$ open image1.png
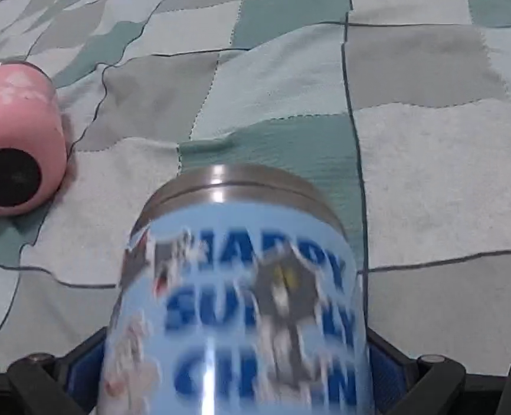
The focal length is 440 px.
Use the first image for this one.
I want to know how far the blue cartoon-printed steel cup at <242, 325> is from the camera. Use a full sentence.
Relative to the camera, the blue cartoon-printed steel cup at <242, 325> sits at a depth of 8.3 cm.

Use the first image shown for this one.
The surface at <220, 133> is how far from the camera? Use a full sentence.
From the lens, the surface at <220, 133> is about 26.1 cm away.

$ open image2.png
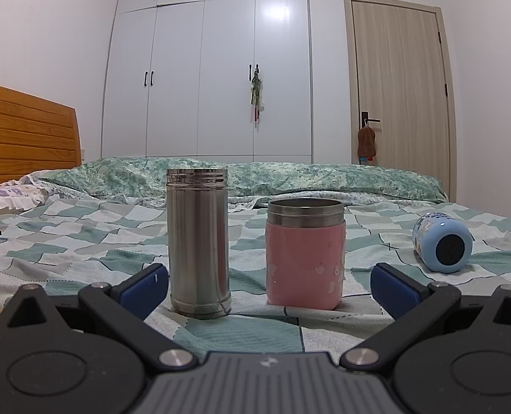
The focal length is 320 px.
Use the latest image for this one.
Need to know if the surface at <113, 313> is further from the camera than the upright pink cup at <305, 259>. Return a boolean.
false

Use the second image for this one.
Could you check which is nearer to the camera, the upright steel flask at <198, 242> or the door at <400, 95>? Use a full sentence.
Between the upright steel flask at <198, 242> and the door at <400, 95>, the one that comes first in depth is the upright steel flask.

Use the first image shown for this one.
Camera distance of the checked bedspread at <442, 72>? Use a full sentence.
The checked bedspread at <442, 72> is at a depth of 24.9 cm.

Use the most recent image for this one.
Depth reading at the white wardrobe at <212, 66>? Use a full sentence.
The white wardrobe at <212, 66> is at a depth of 230.1 cm.

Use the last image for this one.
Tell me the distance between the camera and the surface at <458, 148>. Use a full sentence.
The distance from the camera to the surface at <458, 148> is 222.6 cm.

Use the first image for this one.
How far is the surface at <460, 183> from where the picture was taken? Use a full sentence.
Looking through the camera, the surface at <460, 183> is about 19.4 cm away.

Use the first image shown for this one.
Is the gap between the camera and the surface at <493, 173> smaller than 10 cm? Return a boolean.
false

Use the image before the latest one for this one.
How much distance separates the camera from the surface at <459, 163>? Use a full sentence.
From where the picture was taken, the surface at <459, 163> is about 20.2 cm away.

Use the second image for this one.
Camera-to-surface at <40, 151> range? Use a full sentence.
The surface at <40, 151> lies at roughly 157.6 cm from the camera.

